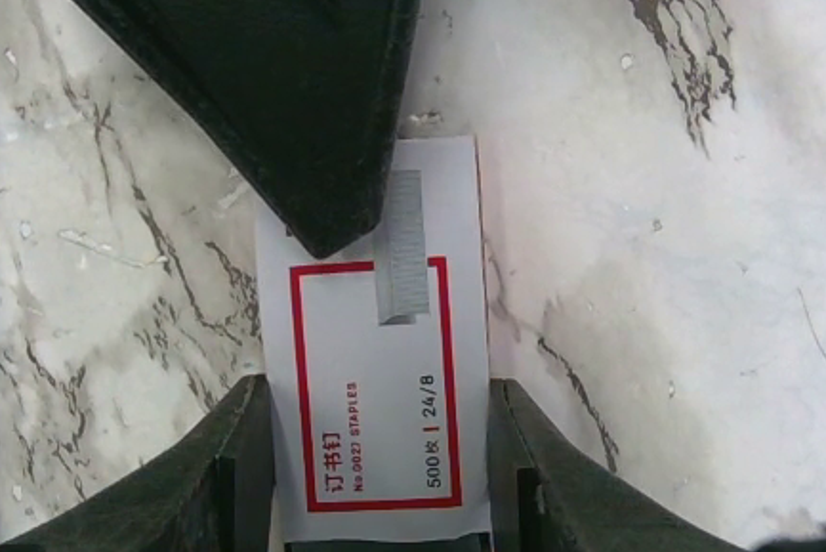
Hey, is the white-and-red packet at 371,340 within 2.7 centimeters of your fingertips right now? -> yes
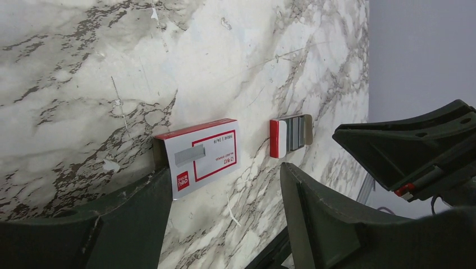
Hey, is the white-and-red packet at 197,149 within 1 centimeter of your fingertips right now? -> no
